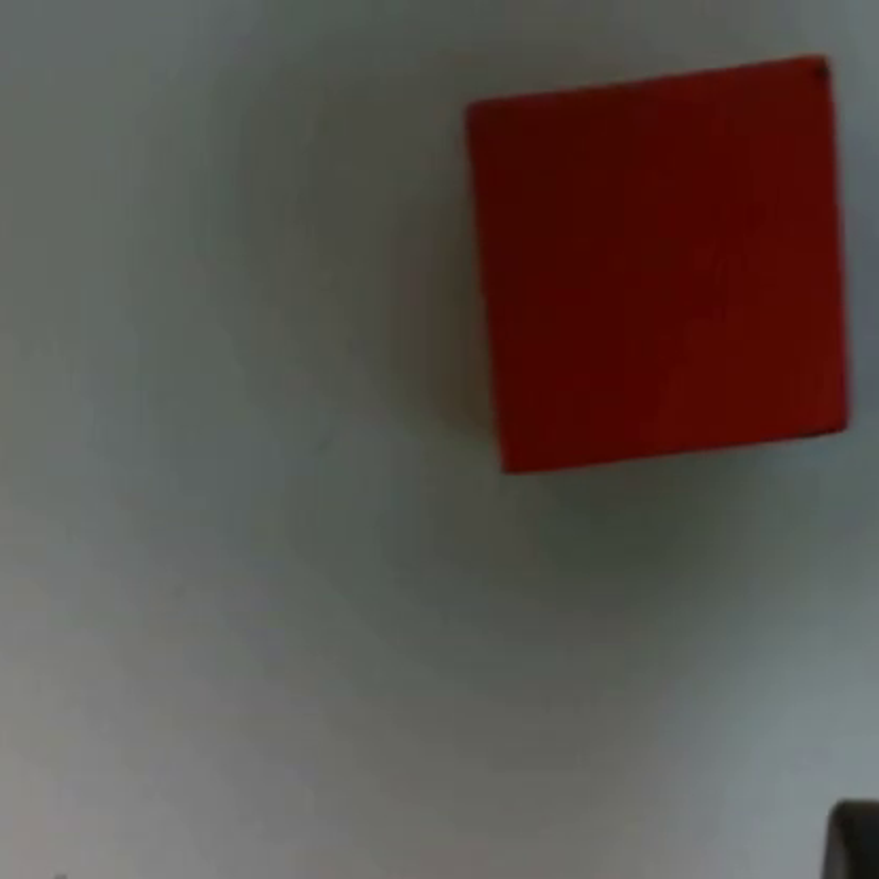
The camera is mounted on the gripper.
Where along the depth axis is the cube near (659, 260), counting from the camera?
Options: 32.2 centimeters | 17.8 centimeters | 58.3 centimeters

17.8 centimeters

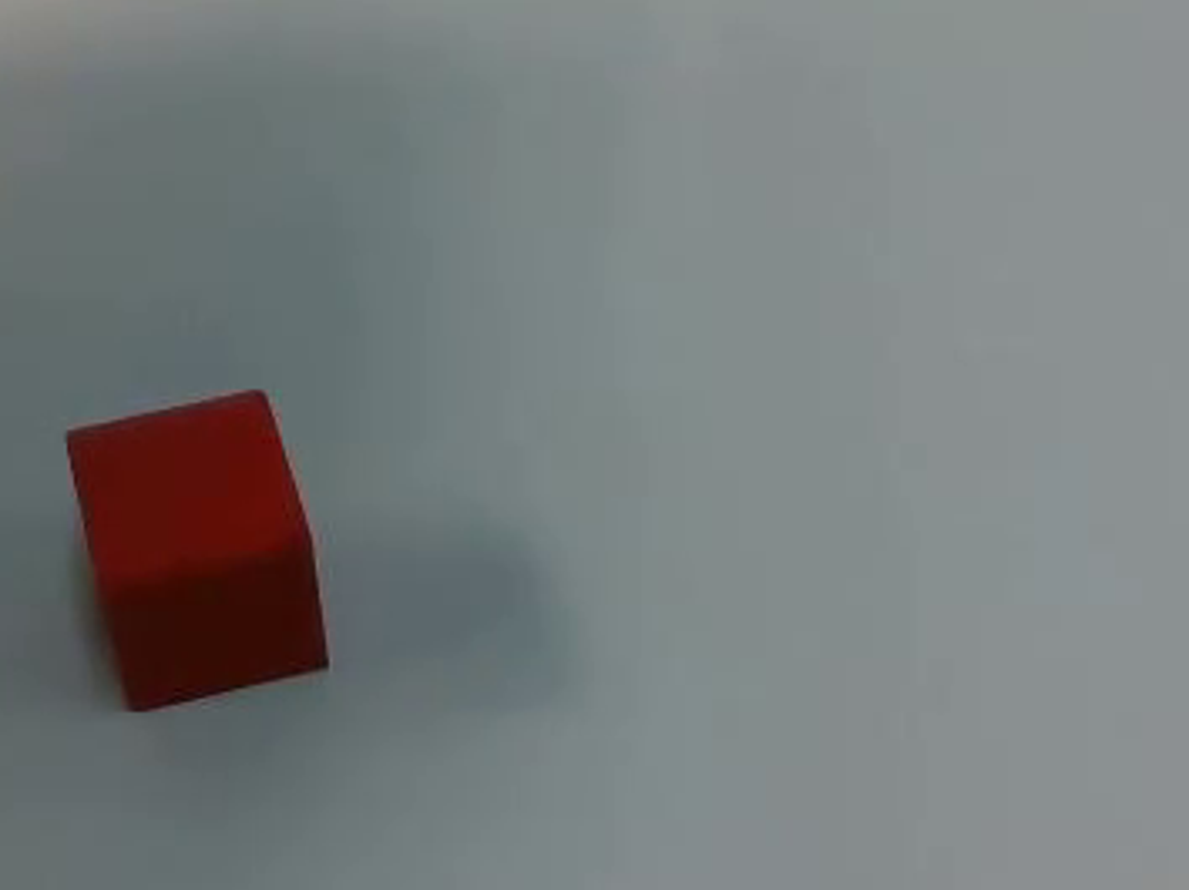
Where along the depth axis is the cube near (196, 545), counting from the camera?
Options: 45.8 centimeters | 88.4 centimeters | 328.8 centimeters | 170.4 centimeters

45.8 centimeters

